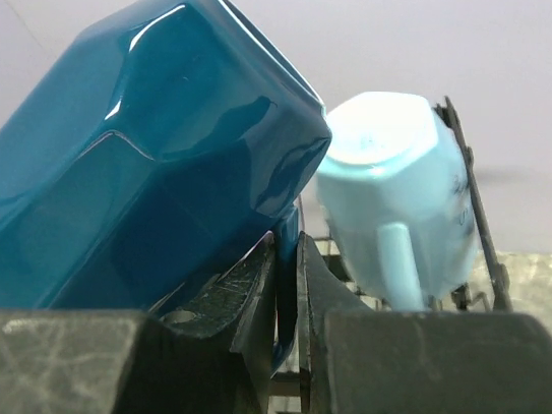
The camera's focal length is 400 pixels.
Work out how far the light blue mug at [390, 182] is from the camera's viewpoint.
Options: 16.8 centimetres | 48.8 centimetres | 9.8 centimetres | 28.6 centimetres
16.8 centimetres
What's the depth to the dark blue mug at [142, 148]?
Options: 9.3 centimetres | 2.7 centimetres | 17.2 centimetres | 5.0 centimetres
9.3 centimetres
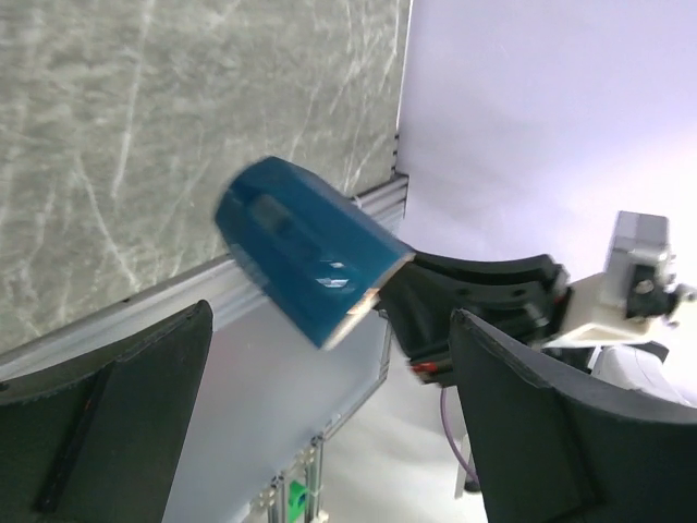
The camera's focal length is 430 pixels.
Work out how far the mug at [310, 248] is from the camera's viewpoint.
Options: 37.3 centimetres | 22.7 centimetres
22.7 centimetres
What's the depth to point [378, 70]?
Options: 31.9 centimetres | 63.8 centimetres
63.8 centimetres
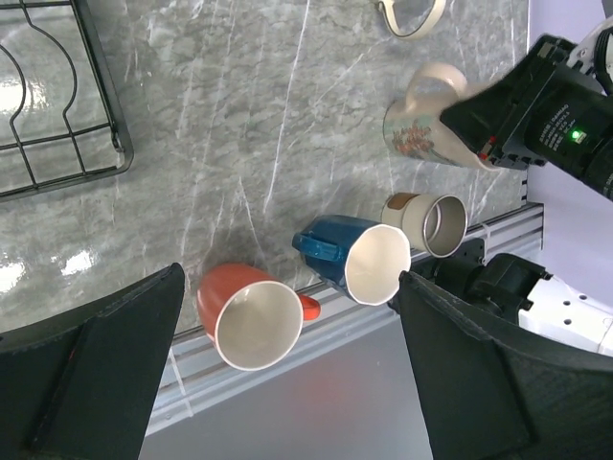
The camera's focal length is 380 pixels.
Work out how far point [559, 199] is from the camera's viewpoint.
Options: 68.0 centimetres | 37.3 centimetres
68.0 centimetres
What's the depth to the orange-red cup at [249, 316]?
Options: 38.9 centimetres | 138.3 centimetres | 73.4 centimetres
38.9 centimetres
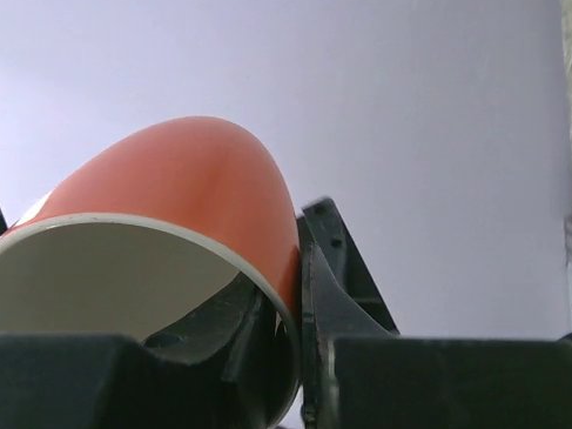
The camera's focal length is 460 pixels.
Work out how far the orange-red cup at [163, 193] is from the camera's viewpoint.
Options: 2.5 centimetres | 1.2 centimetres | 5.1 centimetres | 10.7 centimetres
10.7 centimetres
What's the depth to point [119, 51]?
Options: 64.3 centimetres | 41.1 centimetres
64.3 centimetres
